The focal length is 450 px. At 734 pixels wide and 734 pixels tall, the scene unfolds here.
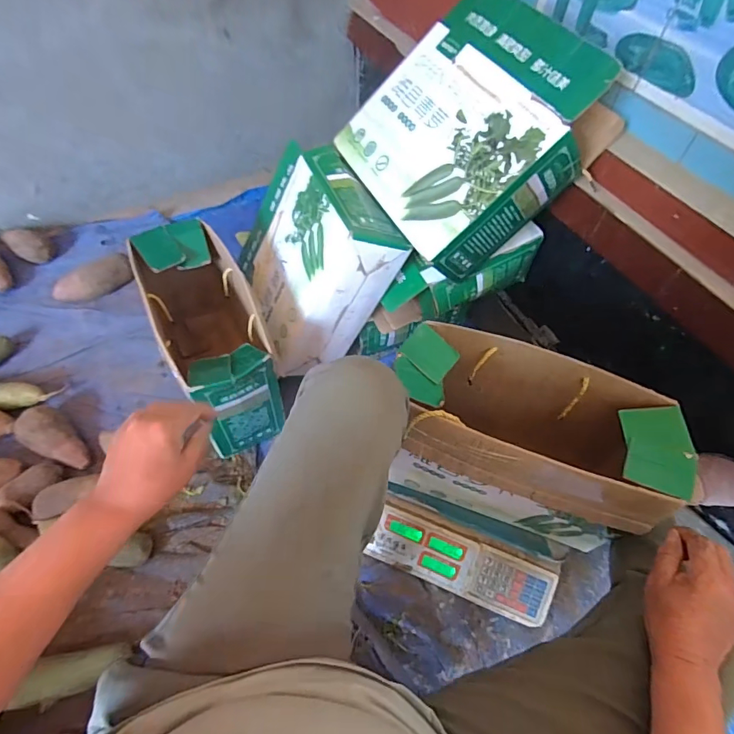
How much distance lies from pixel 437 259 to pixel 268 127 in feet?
2.48

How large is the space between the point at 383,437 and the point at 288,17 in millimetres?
1079

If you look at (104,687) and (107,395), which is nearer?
(104,687)

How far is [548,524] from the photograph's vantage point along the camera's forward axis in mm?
676

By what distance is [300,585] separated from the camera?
37.9cm

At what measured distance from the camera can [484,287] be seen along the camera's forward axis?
2.802 ft

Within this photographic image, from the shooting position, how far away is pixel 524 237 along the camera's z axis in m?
0.83

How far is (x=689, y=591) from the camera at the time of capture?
387 mm

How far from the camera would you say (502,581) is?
2.374 ft

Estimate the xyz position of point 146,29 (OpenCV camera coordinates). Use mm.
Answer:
(-455, -698, 919)

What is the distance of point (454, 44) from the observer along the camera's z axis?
2.293 ft

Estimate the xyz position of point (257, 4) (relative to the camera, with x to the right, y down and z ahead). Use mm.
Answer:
(-239, -793, 968)

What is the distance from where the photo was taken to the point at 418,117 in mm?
716

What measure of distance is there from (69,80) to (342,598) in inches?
44.16

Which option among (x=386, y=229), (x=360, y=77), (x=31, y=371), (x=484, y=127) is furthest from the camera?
(x=360, y=77)

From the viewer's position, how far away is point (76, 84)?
938 millimetres

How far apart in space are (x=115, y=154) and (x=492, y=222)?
3.078 ft

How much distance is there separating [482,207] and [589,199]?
208mm

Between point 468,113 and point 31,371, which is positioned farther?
point 31,371

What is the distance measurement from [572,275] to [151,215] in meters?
1.02

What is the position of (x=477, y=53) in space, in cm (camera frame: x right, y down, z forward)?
(17.0, -48.1, 67.3)

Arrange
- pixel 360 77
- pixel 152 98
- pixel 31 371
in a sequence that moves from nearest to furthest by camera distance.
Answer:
1. pixel 31 371
2. pixel 152 98
3. pixel 360 77

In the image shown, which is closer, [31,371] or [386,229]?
[386,229]
